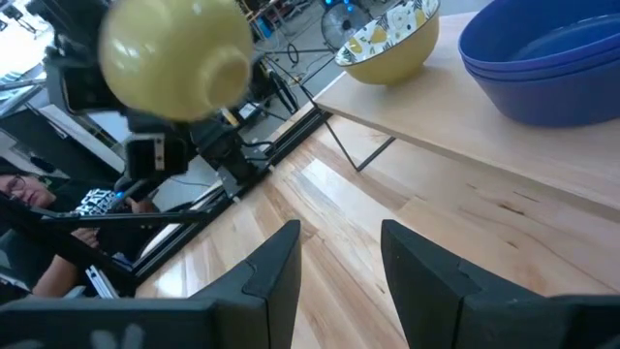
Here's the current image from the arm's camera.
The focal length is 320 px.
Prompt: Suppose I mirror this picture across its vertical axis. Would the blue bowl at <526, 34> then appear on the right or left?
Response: Left.

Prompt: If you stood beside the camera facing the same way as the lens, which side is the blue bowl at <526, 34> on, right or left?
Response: Right.

